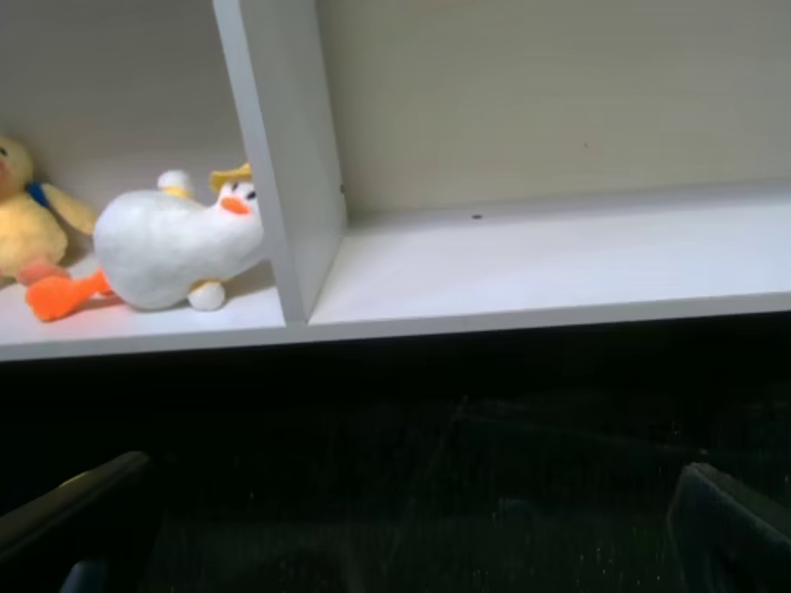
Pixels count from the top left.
If I stand where the camera is, which way do I move my hand to go from the white plush duck seen at (x=175, y=244) to the yellow plush duck seen at (x=2, y=219), right or left?
left
Swinging the camera left or right would put the white plush duck seen at (x=175, y=244) closer to the centre of view. Which is it?
left
Trimming one side off the image so that the yellow plush duck seen at (x=2, y=219) is cut out, which side goes, the right or left?
left
